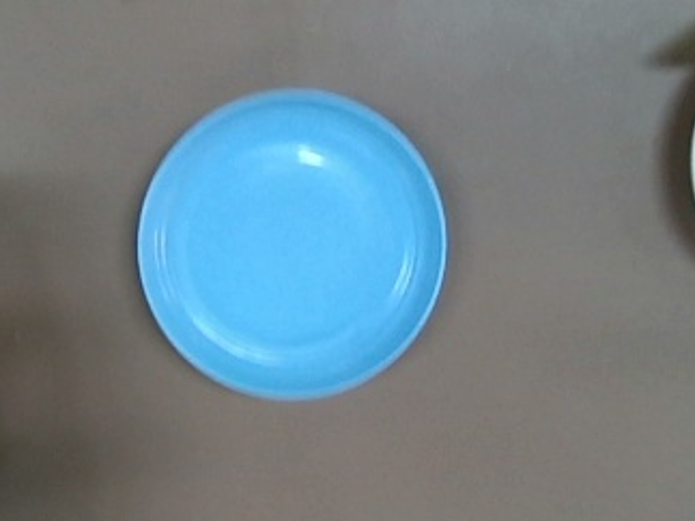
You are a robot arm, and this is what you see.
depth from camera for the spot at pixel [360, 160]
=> 548 millimetres
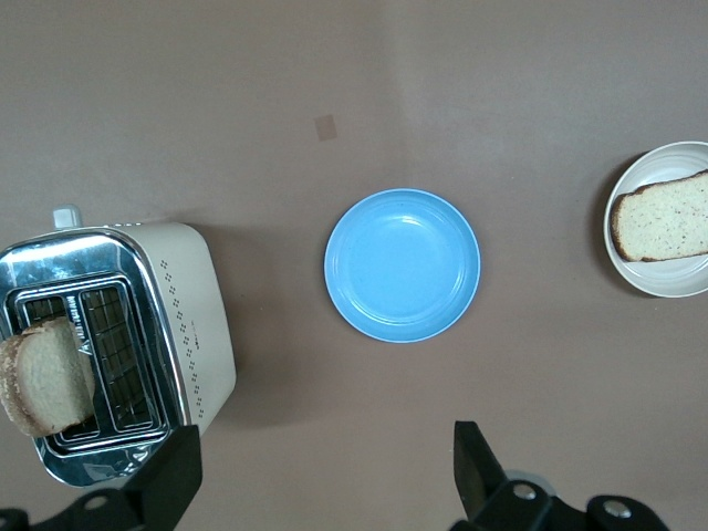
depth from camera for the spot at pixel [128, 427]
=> 409 millimetres
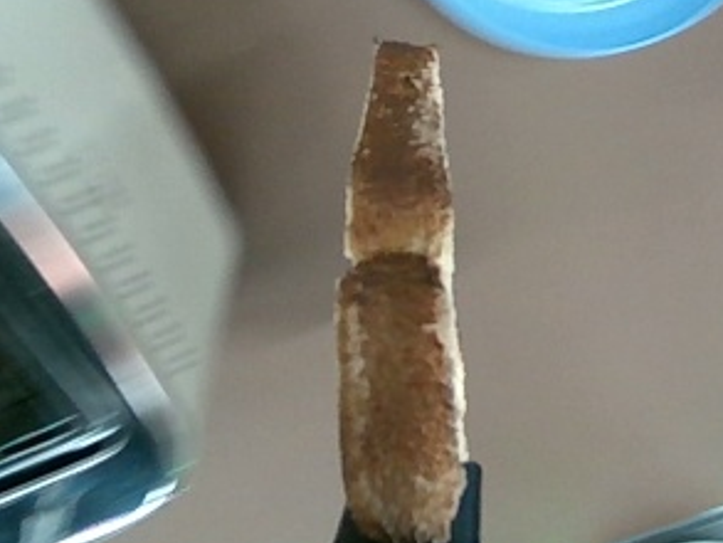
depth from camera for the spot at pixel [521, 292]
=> 560 millimetres
